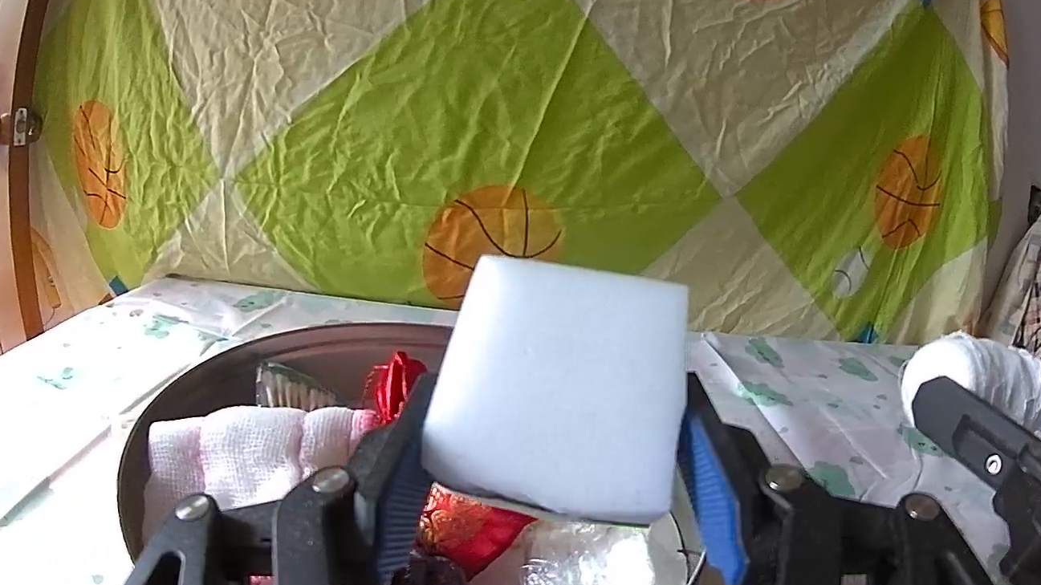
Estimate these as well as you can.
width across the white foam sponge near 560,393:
5.3 cm
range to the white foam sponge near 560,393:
10.0 cm
